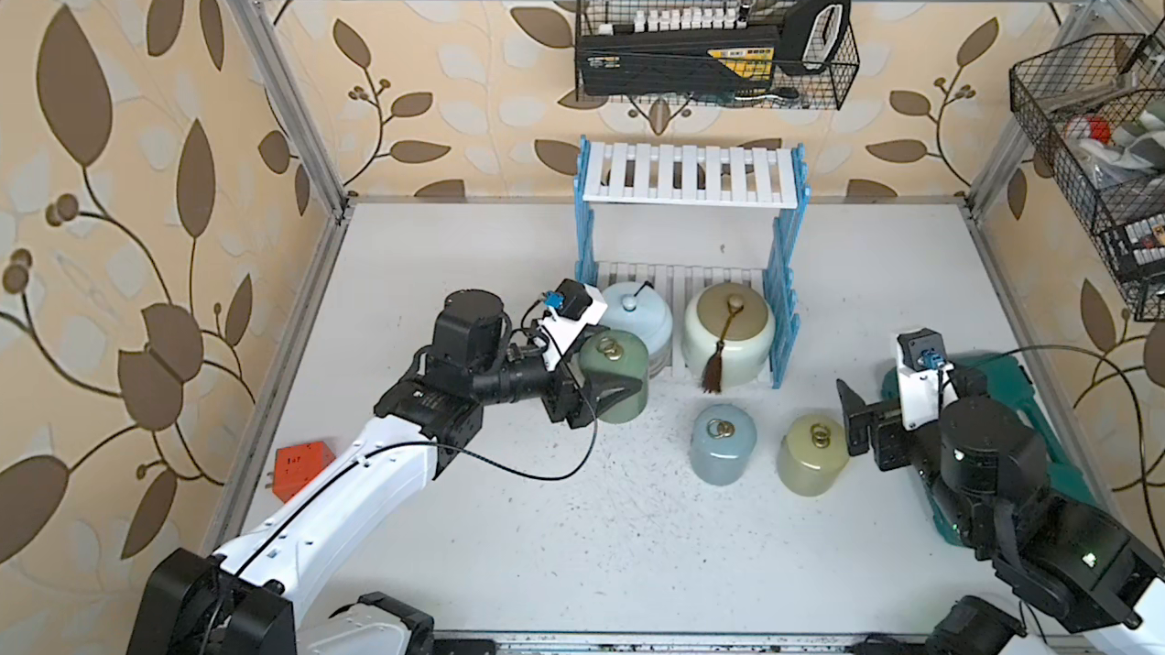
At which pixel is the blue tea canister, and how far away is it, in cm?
(723, 436), 84.5 cm
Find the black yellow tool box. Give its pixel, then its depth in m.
(657, 60), 0.843 m
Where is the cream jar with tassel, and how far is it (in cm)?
(729, 329), 90.7 cm
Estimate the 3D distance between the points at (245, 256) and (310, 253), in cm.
22.5
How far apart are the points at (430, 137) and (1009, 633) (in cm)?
103.0
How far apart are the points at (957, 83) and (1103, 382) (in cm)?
49.3
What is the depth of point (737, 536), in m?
0.859
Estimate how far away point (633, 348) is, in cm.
76.9
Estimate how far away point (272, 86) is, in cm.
105.0
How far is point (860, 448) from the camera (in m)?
0.673
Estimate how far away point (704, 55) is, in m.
0.829
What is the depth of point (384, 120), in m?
1.135
